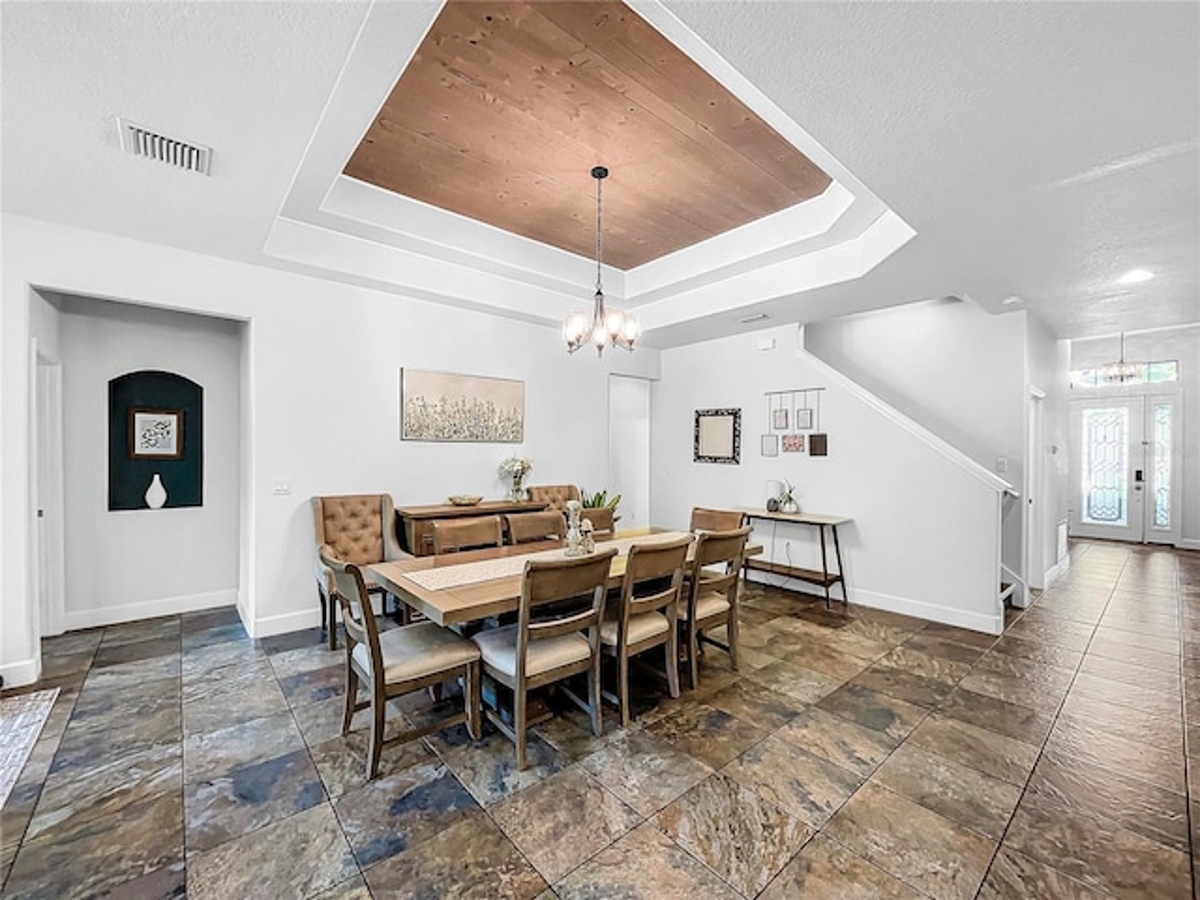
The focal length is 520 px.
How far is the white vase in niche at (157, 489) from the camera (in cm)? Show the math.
Edges: (160, 475), (147, 505)
Real span: about 26.7 cm
Span in the image = sqrt((160 - 147)^2 + (505 - 475)^2) = 33 px
Distance = focal length * real span / span in the image = 520 * 26.7 / 33 = 420.7 cm
